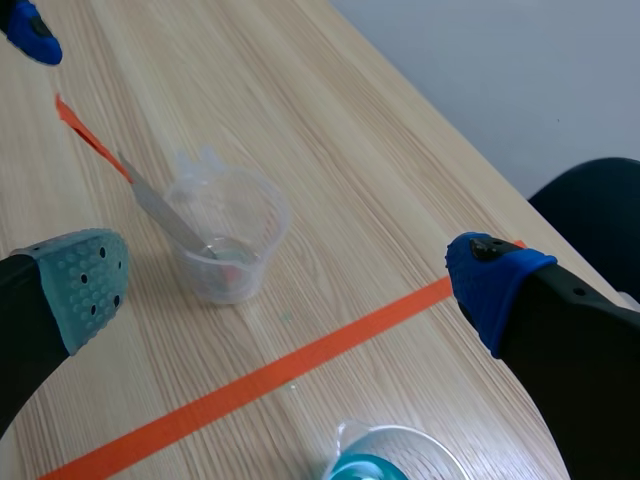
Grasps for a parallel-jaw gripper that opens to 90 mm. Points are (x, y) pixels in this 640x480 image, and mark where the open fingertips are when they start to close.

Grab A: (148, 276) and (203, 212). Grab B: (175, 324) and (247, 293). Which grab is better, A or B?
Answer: A

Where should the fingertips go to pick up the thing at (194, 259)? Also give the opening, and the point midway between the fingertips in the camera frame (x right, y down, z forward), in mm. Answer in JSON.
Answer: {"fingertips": [[177, 288], [201, 253]], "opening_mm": 34, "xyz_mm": [-100, 24, 288]}

